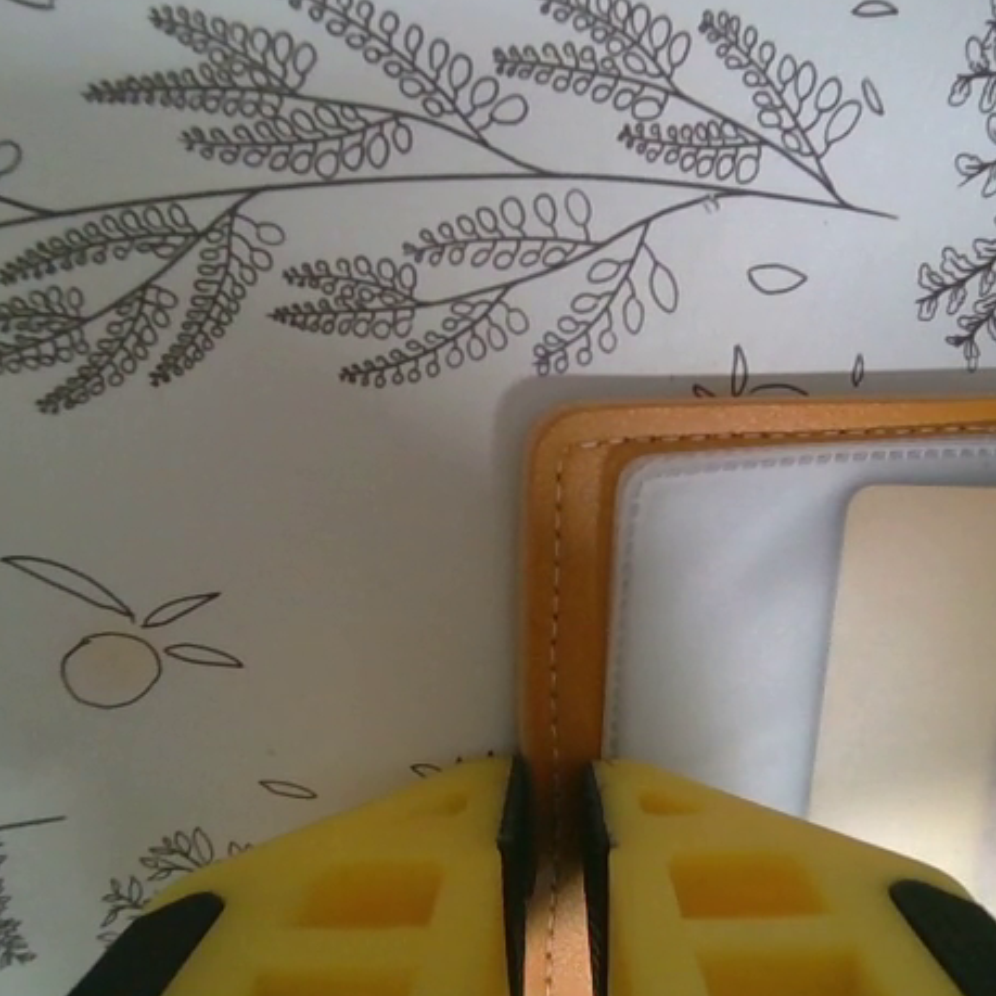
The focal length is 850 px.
tool tip to the card holder @ (571, 530), distance please
Around 0.031 m to the card holder @ (571, 530).
